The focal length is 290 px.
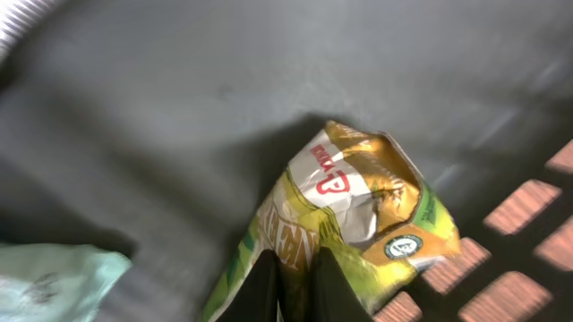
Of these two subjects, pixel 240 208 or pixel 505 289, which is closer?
pixel 505 289

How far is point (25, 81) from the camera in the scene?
11.2 centimetres

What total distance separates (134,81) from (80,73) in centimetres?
2.1

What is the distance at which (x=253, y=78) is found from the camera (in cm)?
12.1

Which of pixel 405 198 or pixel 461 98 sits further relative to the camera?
pixel 461 98

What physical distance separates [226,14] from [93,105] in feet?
0.213

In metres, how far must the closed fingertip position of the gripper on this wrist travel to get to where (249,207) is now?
0.043

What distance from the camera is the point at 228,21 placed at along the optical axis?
0.379 feet

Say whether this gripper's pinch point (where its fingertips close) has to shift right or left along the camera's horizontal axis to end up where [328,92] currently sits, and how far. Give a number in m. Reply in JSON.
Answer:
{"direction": "right", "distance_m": 0.018}

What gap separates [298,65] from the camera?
12.2 centimetres

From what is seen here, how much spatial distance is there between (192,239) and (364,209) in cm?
8.5

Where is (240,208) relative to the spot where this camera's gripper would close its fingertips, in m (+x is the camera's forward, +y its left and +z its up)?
(0.037, 0.021, 0.013)

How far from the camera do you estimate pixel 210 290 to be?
13.9cm

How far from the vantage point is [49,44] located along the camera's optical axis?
0.110 m

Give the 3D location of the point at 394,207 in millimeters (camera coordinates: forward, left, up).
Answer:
(83, -31, -13)

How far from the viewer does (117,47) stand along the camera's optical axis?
0.113 meters

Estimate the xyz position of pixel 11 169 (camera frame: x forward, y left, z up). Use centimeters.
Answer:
(11.8, 11.3, -0.3)

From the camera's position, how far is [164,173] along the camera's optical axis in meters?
0.126

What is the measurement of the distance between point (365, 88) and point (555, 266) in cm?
9.2

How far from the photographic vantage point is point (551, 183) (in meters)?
0.114

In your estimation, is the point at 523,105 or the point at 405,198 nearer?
the point at 405,198

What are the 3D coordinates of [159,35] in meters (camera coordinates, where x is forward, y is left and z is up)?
(0.114, 0.051, 0.050)

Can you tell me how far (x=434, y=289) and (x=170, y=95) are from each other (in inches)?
5.24

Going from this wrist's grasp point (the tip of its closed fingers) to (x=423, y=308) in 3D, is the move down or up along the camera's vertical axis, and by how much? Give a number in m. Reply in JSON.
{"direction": "down", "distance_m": 0.024}

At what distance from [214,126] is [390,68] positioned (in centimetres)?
8.0
